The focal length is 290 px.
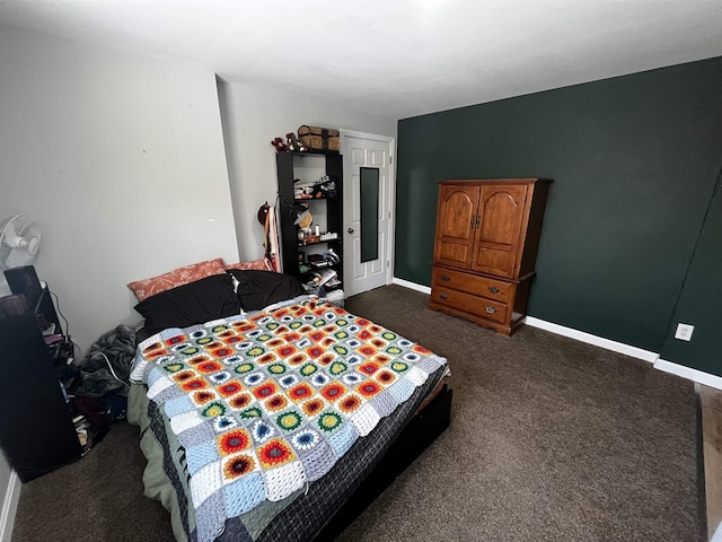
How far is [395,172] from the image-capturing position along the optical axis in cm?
408

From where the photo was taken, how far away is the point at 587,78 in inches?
94.8

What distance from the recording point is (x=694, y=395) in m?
2.10

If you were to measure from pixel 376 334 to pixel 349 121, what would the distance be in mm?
2626

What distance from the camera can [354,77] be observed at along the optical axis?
2359 mm

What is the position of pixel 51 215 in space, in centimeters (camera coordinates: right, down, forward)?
(-195, -35, 180)

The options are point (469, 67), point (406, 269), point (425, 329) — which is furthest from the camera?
point (406, 269)

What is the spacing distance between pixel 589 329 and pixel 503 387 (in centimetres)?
133

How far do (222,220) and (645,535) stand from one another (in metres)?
3.22

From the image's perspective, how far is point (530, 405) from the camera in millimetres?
2020

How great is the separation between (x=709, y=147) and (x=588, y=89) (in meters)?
0.97

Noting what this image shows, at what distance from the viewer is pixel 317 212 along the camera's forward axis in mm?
3326

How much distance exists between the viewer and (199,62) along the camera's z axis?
2102 mm

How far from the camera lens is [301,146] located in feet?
9.29

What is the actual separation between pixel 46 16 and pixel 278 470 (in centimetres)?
247

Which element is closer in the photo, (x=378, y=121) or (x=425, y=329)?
(x=425, y=329)

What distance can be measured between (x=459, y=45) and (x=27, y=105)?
2.62 m

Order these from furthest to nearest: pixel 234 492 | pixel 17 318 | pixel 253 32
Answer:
pixel 253 32
pixel 17 318
pixel 234 492

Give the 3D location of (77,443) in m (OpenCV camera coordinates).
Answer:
(-1.57, 0.95, 1.58)

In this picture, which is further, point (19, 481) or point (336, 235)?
point (336, 235)

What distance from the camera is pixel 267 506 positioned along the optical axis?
935mm

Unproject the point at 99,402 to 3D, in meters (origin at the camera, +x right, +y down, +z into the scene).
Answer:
(-1.62, 0.81, 1.77)

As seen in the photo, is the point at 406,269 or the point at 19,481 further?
the point at 406,269
